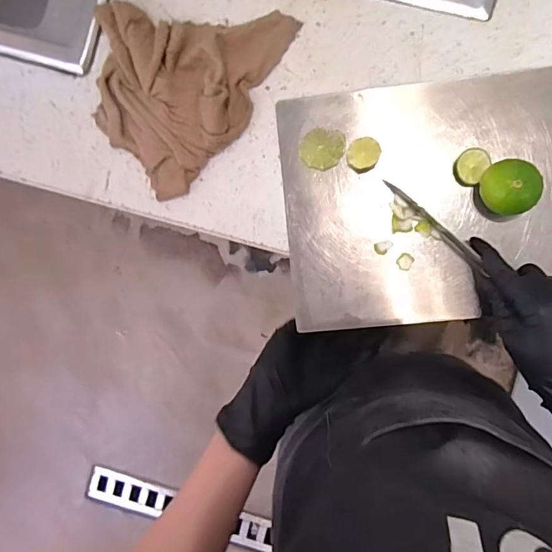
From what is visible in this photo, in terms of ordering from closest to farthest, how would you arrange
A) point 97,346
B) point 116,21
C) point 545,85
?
1. point 545,85
2. point 116,21
3. point 97,346

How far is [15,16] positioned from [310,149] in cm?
73.1

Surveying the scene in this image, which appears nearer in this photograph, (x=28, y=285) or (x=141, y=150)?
(x=141, y=150)

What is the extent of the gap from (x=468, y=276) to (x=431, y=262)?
3.7 cm

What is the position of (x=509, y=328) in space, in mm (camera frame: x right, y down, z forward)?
(193, 42, 367)

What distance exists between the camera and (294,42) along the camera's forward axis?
44.2 cm

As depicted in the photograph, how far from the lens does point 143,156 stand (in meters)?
0.463

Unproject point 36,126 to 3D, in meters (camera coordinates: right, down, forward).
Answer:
(-0.244, -0.156, 0.487)

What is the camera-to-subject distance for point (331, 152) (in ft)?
1.425

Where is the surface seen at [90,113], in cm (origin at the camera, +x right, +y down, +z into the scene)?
(-18.6, -16.7, 47.6)

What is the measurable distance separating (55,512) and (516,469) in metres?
1.355

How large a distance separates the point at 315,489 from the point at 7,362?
1.271 m

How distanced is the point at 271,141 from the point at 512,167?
0.734 feet

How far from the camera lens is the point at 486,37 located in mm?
411

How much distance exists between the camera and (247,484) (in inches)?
16.32

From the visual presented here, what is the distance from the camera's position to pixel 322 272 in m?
0.447

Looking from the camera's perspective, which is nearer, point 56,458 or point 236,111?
point 236,111

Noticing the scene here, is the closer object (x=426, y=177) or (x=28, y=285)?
(x=426, y=177)

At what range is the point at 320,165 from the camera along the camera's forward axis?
0.436 m

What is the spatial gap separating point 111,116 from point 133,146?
0.118 feet

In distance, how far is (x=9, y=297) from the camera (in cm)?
135.8

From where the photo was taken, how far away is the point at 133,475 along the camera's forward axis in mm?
1308

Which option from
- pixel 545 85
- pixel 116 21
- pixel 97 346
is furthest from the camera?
pixel 97 346
